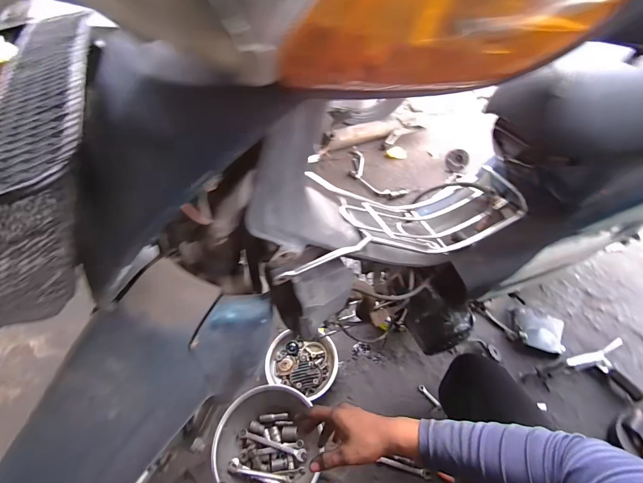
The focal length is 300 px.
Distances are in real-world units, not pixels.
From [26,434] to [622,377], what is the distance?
129.4 centimetres

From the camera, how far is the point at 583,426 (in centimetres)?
78.1

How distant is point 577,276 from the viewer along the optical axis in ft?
3.592

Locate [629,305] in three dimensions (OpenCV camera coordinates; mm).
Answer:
(1052, 216, 1025)

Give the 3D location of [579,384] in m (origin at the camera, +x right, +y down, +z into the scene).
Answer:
(0.725, 0.401, 0.845)

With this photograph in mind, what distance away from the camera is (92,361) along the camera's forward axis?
0.933ft

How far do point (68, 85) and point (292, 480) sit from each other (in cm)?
87.0

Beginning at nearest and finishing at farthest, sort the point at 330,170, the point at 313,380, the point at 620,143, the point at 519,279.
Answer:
the point at 620,143 < the point at 519,279 < the point at 313,380 < the point at 330,170

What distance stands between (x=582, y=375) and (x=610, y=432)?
0.139m

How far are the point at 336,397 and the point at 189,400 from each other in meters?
0.611

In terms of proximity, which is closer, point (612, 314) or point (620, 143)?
point (620, 143)

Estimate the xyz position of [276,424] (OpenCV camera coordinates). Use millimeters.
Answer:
(-122, 493, 810)

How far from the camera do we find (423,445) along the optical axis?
407 mm

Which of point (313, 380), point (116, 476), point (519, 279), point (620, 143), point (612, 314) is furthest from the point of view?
point (612, 314)

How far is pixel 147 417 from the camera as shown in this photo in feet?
0.936

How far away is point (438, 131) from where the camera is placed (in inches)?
61.08

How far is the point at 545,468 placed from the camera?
34.0cm

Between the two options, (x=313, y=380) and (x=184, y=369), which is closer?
(x=184, y=369)

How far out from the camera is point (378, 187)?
4.576 feet

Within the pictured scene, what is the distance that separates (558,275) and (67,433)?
4.436 feet

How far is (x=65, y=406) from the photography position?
0.903 feet

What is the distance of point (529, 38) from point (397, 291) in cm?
51.3

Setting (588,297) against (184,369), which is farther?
(588,297)
